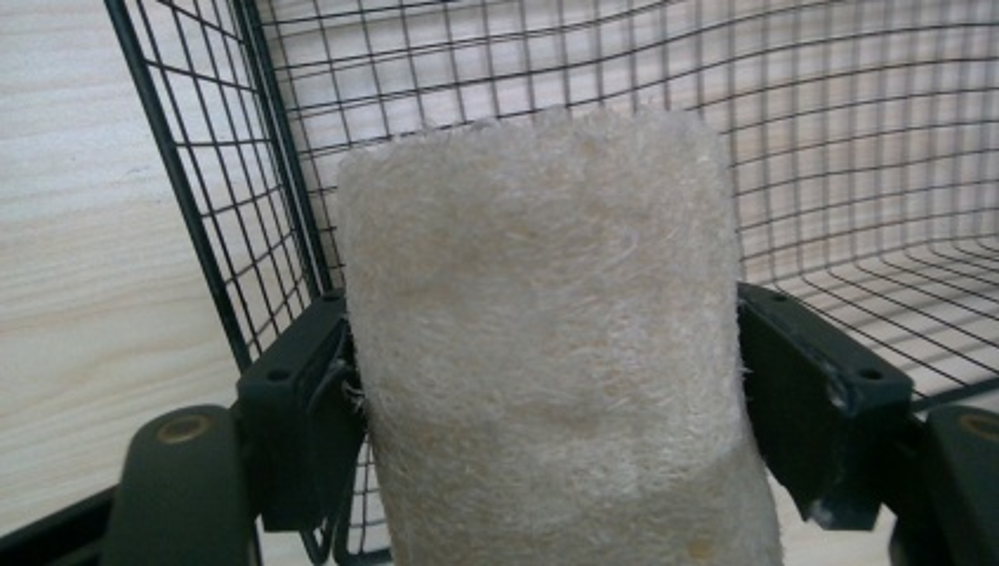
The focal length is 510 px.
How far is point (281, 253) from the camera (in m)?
0.18
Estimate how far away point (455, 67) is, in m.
0.17
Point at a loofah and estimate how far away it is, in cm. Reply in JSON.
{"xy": [538, 251], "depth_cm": 6.6}
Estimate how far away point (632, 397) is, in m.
0.07
